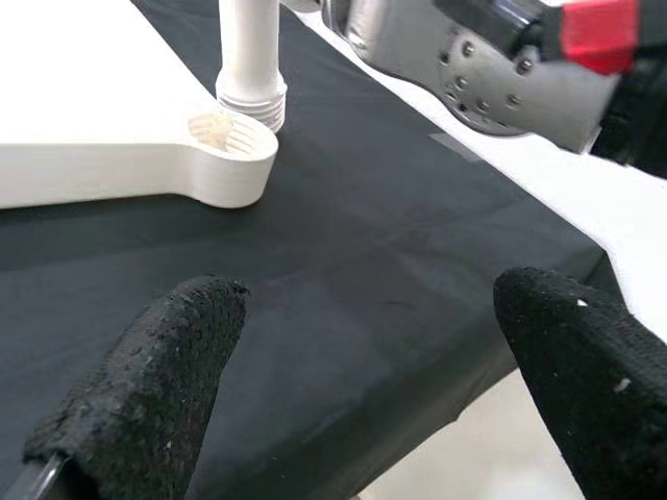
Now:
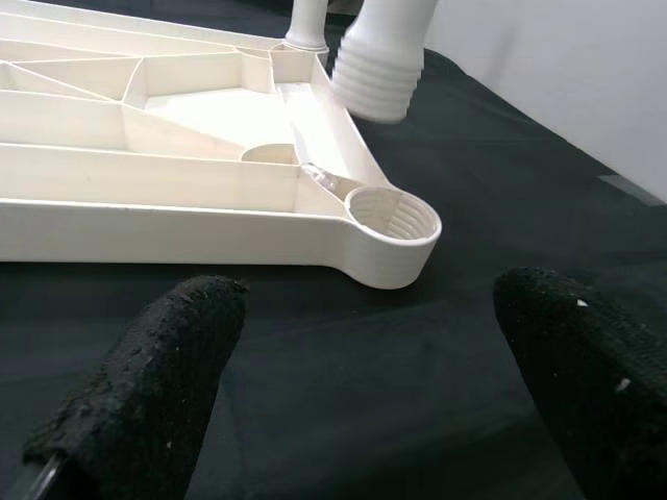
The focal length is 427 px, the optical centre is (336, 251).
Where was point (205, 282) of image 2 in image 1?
on the gripper
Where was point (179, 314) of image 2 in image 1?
on the gripper
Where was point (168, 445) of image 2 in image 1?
on the gripper
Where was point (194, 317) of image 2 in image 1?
on the gripper
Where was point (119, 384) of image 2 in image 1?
on the gripper
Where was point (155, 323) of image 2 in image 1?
on the gripper
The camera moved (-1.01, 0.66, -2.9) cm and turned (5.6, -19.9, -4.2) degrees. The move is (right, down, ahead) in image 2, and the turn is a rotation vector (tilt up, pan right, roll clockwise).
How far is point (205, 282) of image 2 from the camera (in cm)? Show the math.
Same point in image 1: it moves with the camera, so can't triangulate
Depth: about 8.8 cm
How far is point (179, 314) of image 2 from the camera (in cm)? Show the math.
Same point in image 1: it moves with the camera, so can't triangulate
Depth: about 7.1 cm
